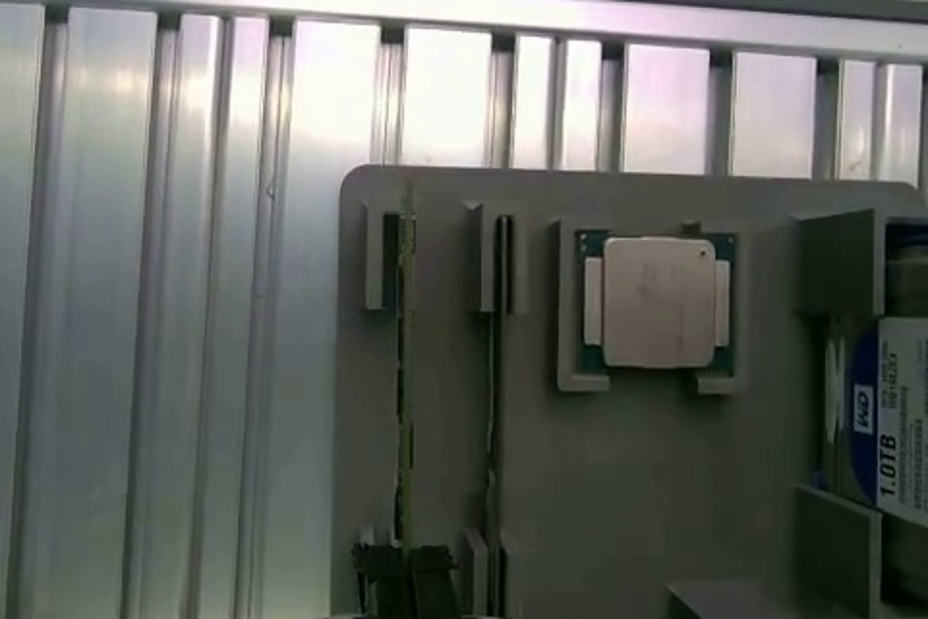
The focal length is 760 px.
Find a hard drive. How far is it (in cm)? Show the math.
Location: (921, 432)
Opposite edges: (906, 225), (906, 596)
Size in pixels = 596 − 225 = 371 px
Physical size ≈ 11.0 cm
Distance from the camera = focal length × physical size ÷ size in pixels = 760 × 11.0 ÷ 371 = 22.5 cm
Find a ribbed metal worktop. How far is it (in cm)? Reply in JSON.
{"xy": [43, 298], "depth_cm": 26.5}
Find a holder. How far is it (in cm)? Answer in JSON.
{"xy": [602, 511], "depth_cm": 26.0}
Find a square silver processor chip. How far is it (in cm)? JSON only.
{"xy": [660, 302], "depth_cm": 24.9}
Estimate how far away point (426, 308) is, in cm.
26.1
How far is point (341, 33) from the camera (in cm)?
27.1
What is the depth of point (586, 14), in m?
0.27
